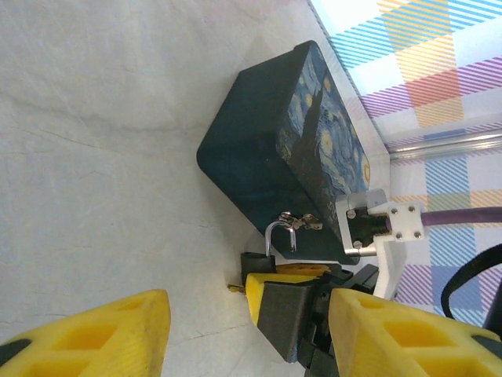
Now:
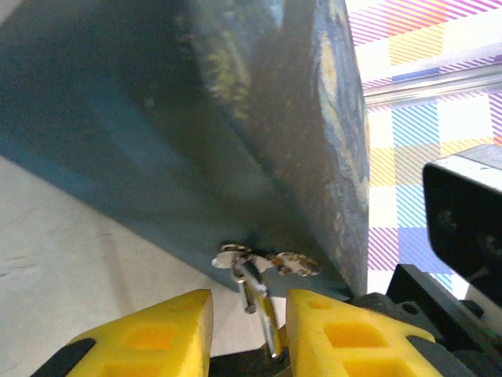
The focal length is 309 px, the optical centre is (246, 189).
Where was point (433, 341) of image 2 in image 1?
on the gripper
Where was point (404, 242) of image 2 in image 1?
[437, 279]
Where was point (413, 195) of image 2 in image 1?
[446, 237]
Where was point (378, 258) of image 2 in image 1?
[413, 292]
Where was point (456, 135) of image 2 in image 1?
[484, 185]
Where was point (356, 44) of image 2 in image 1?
[388, 112]
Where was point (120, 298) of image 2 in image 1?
[238, 248]
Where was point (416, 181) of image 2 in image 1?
[447, 225]
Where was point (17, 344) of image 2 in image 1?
[210, 251]
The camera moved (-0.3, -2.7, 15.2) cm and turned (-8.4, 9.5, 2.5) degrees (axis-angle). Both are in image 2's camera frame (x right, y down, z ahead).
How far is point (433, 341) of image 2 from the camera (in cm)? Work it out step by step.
Match in image 1: it moves with the camera, so can't triangulate
Depth by eye ≈ 6.2 cm
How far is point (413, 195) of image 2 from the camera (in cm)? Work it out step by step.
Match in image 1: (446, 237)
Lens distortion: small
Without the rotation = (446, 237) rotated by (8.4, -9.5, -2.5) degrees = (379, 182)
Disparity in x = 379 - 413 = -34 px
Pixels from centre = 379 - 246 = 133 px
Depth = (focal length * move right - pixels from centre * move ahead) / disparity = (309 * (-0.3) - 133 * 15.2) / (-34) = (-92.7 - 2021.6) / (-34) = -2114.3 / (-34) = 62.2 cm
